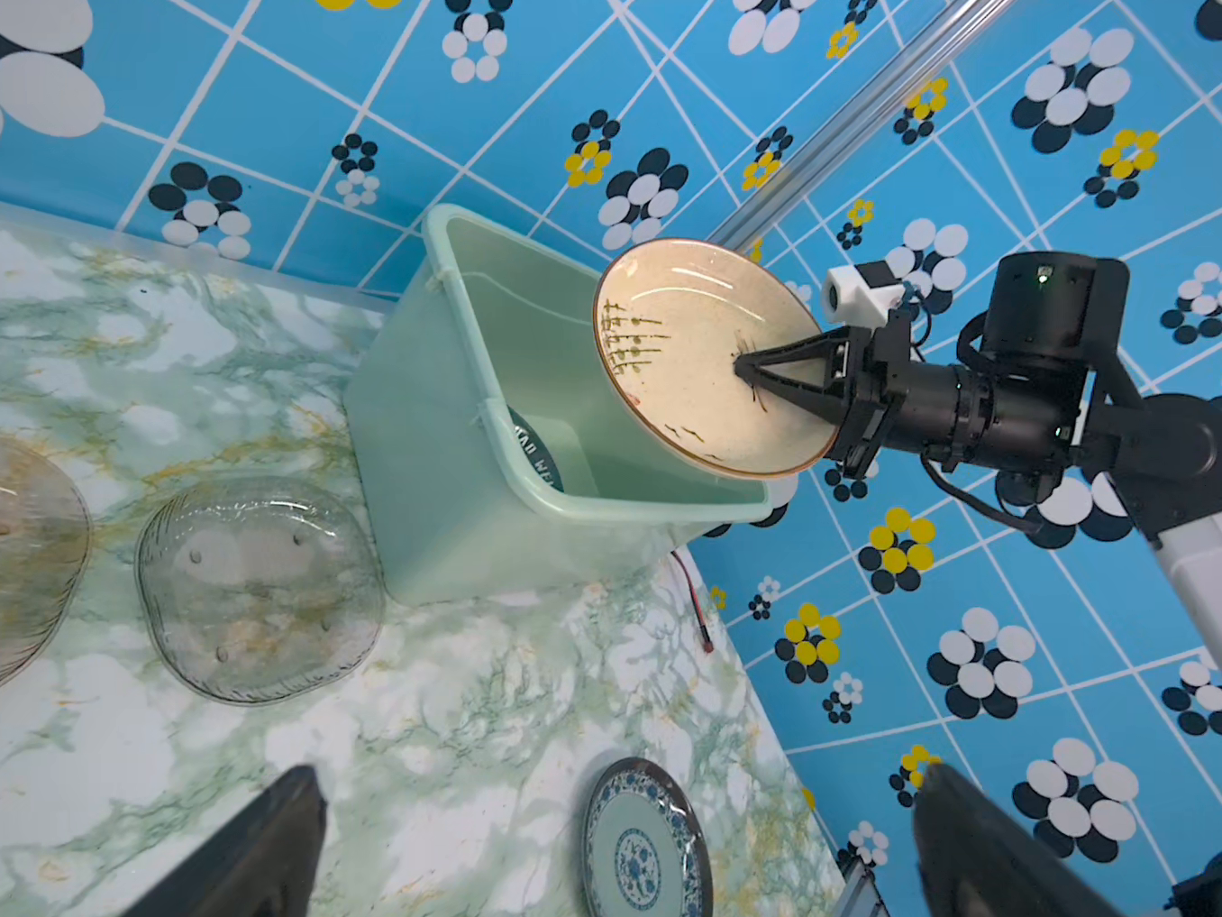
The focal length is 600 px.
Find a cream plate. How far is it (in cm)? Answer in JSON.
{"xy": [689, 308], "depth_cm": 43.6}
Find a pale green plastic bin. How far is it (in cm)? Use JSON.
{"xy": [443, 371], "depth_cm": 42.5}
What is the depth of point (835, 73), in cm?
73.4
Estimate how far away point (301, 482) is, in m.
0.470
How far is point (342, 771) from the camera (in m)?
0.392
